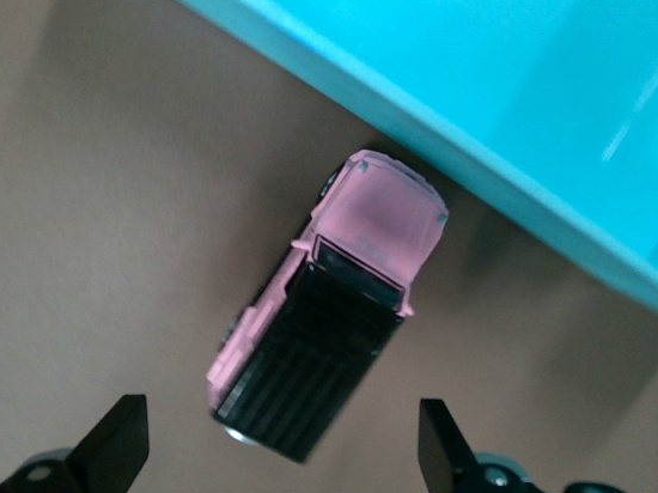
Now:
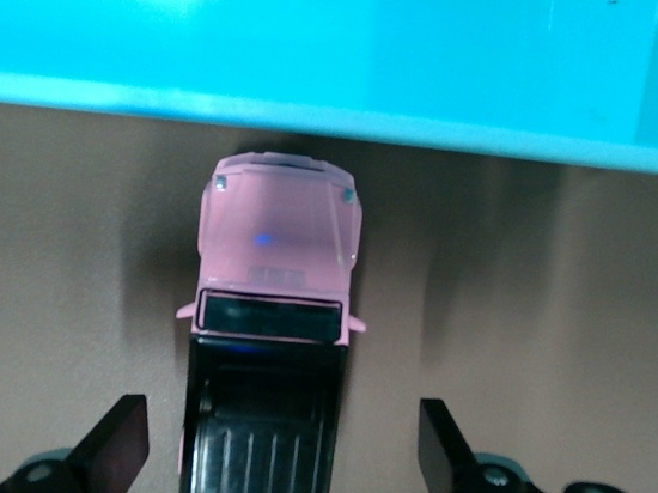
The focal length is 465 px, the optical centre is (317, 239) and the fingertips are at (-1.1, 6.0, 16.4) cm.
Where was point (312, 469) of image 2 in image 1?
[339, 391]
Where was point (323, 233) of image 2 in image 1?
[414, 236]
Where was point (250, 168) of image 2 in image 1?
[387, 166]
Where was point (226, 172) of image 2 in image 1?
[369, 162]
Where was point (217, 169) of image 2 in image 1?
[359, 154]
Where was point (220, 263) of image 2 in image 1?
[337, 223]
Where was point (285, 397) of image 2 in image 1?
[352, 334]
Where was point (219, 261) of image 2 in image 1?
[337, 221]
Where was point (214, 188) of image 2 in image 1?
[357, 168]
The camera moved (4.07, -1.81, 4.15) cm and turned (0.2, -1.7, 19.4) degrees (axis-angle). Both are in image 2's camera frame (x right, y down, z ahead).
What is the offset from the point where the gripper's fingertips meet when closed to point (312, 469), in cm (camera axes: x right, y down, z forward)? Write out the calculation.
Match in image 1: (339, 391)
Lens distortion: small
With the camera's turn undone = (339, 391) rotated by (-0.2, 1.7, -19.4) degrees = (402, 375)
Parallax in y = 375 − 469 = -94 px
Pixels from centre = 375 − 239 = 136 px
Depth = (focal length × move down − pixels from centre × move ahead) ÷ parallax = (465 × (-1.81) − 136 × 4.15) ÷ (-94) = (-841.65 − 564.4) ÷ (-94) = -1406.05 ÷ (-94) = 15.0 cm
Right of the camera = (x − centre x) × depth ÷ focal length = (312 − 317) × 15.0 ÷ 465 = -0.2 cm
Down from the camera = (y − centre y) × depth ÷ focal length = (469 − 239) × 15.0 ÷ 465 = 7.4 cm
From the fingertips = (right, down, depth) − fingertips = (-0.2, 7.4, 15.0) − (-1.1, 6.0, 16.4) = (0.9, 1.4, -1.4) cm
Between the fingers? maybe
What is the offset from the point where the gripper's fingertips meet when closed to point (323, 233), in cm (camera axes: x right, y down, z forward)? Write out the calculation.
Match in image 1: (414, 236)
Lens distortion: small
With the camera's turn undone = (414, 236) rotated by (-0.2, 1.7, -19.4) degrees = (422, 203)
Parallax in x = 422 − 323 = 99 px
Pixels from centre = 422 − 317 = 105 px
Depth = (focal length × move right − pixels from centre × move ahead) ÷ parallax = (465 × 4.07 − 105 × 4.15) ÷ 99 = (1892.55 − 435.75) ÷ 99 = 1456.8 ÷ 99 = 14.7 cm
Right of the camera = (x − centre x) × depth ÷ focal length = (323 − 317) × 14.7 ÷ 465 = 0.2 cm
Down from the camera = (y − centre y) × depth ÷ focal length = (233 − 239) × 14.7 ÷ 465 = -0.2 cm
From the fingertips = (right, down, depth) − fingertips = (0.2, -0.2, 14.7) − (-1.1, 6.0, 16.4) = (1.3, -6.2, -1.7) cm
Between the fingers? no
